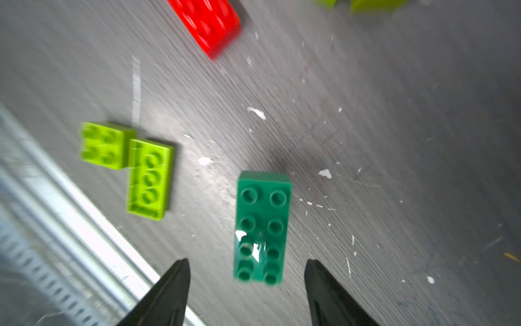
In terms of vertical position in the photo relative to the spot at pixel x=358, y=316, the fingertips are further up.
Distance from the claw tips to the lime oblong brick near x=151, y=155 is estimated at 12 cm.
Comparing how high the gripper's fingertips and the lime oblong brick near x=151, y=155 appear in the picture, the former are lower.
